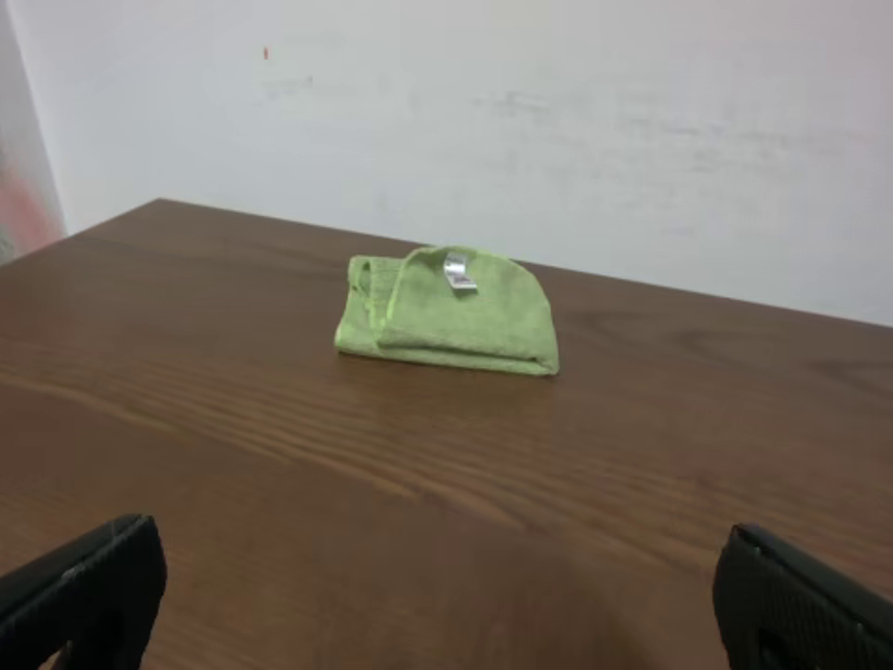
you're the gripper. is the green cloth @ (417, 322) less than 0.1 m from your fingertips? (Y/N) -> N
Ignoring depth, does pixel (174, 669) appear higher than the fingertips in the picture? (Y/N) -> N.
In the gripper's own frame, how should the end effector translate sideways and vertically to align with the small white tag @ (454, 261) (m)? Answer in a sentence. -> In the tool frame, pointing the fingers straight at the small white tag @ (454, 261) calls for a shift of 0.014 m to the right and 0.093 m down.
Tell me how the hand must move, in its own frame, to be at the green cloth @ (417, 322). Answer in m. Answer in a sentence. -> In the end effector's own frame, reaching the green cloth @ (417, 322) takes a move of 0.015 m to the left, 0.120 m down and 0.342 m forward.
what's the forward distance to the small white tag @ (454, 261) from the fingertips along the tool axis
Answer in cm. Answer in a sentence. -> Measured along the approach axis, the fingertips are short of the small white tag @ (454, 261) by 40.5 cm.
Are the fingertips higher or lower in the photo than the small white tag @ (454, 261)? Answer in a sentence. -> The fingertips are lower in the photo.
